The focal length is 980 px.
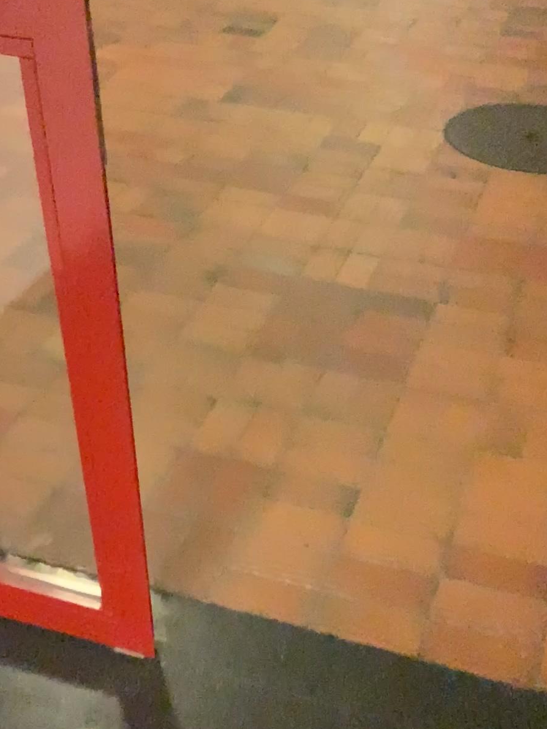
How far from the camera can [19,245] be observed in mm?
2701

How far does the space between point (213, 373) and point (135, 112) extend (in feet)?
6.14

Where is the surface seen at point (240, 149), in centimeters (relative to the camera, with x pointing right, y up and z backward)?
(-12, 77, -360)

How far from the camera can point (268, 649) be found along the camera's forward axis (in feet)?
5.58

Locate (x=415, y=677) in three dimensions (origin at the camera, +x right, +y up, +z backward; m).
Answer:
(0.24, -0.54, -1.65)

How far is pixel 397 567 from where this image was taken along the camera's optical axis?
187 cm

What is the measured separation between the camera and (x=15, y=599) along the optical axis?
1689 mm

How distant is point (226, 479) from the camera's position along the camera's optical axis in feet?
6.80

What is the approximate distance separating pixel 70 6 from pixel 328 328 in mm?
1573

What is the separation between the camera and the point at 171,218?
313cm

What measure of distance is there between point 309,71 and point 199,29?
84 centimetres

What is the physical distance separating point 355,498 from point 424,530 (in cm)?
16

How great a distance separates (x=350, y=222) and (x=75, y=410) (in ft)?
6.12

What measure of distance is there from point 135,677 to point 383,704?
1.39ft

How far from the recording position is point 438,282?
2800 mm

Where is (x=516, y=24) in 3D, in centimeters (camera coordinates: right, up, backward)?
(118, 164, -490)

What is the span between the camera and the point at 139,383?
236cm

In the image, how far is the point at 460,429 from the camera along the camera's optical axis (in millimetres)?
2224
